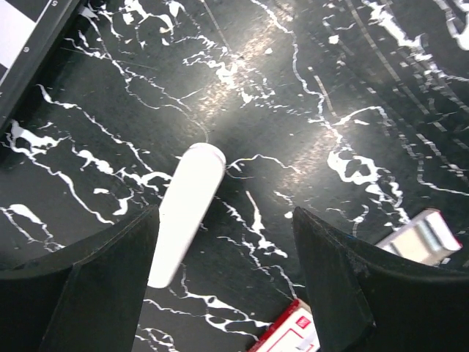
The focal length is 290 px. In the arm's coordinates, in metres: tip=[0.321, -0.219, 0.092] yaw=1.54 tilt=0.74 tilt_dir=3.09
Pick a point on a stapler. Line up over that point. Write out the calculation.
Stapler: pixel (187, 213)
Spot straight below the gripper: (224, 188)
Offset right in the image: about -0.024 m
Offset up in the image: about -0.008 m
Image right, in the arm's axes = (cos(yaw), sin(yaw)) = (cos(1.54), sin(1.54)) = (0.031, 1.000)
Image up, in the arm's axes = (-sin(yaw), cos(yaw)) = (-1.000, 0.031)
Move = offset right * image right + offset up * image up = -0.024 * (0.031, 1.000) + (-0.008) * (-1.000, 0.031) = (0.007, -0.024) m
Goal = tip + move = (0.321, -0.219) + (0.007, -0.024) = (0.328, -0.243) m
Length of the move = sqrt(0.007^2 + (-0.024)^2) = 0.025 m
Lined up before the move (within 0.02 m)? 0.025 >= 0.02, so no
